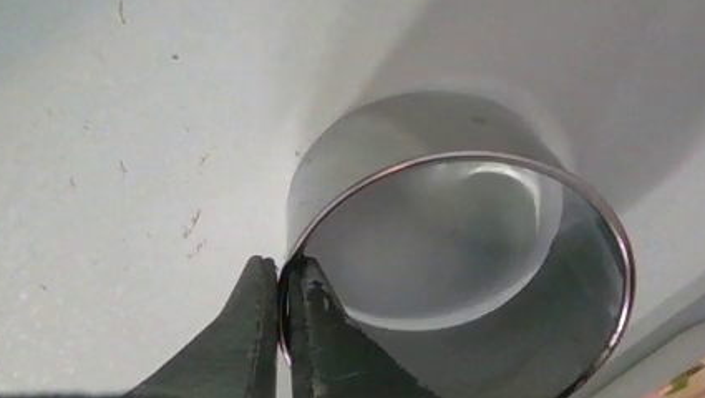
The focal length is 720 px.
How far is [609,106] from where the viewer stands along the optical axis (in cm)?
16.9

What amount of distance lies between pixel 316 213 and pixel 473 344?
5.7cm

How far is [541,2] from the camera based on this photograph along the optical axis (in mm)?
154

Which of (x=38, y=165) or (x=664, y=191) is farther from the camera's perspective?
(x=664, y=191)

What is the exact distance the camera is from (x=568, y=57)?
0.529ft

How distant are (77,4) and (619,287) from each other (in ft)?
0.416

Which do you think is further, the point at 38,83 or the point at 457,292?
the point at 457,292

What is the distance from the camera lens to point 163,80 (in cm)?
15.0

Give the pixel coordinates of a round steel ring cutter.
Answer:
(466, 261)

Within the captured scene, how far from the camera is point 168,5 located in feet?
0.467

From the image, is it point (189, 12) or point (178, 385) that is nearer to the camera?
point (178, 385)

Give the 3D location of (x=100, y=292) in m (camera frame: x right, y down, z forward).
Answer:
(-0.063, 0.023, 0.173)

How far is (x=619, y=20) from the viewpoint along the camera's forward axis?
15.9 centimetres

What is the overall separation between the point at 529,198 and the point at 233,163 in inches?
2.69

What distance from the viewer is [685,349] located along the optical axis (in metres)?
0.205

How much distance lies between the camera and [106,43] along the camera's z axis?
144 mm

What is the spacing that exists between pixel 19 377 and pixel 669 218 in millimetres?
173

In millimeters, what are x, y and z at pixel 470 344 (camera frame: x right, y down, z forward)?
(27, 34, 172)
